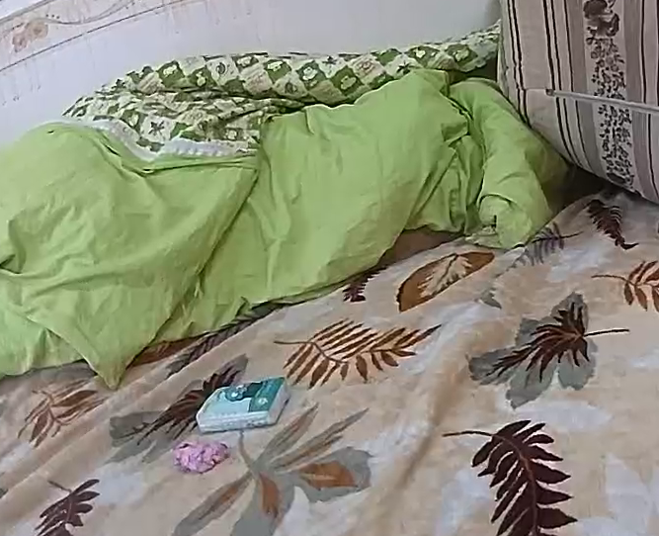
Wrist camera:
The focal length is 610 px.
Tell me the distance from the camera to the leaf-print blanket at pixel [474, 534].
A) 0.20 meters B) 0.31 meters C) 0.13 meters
B) 0.31 meters
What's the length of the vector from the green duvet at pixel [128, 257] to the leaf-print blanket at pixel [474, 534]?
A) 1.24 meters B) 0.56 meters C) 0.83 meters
B) 0.56 meters
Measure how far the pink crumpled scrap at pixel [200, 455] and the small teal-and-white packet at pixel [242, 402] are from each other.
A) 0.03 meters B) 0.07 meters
B) 0.07 meters
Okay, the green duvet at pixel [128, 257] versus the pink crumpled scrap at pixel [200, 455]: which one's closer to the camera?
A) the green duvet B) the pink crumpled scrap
B) the pink crumpled scrap
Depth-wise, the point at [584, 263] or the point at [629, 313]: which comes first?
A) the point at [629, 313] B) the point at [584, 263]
A) the point at [629, 313]
